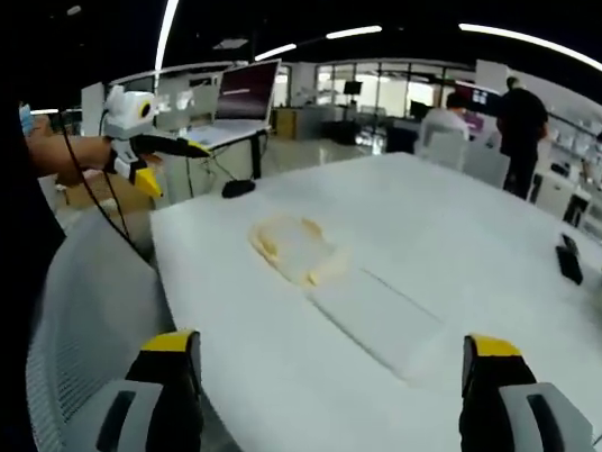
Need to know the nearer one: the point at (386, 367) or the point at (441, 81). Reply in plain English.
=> The point at (386, 367), by the look of it.
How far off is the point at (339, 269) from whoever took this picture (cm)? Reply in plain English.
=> The point at (339, 269) sits about 37.7 cm away.
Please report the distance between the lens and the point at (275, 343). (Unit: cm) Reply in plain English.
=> Looks like 26.3 cm.
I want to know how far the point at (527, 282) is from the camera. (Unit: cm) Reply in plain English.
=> Approximately 30.1 cm.
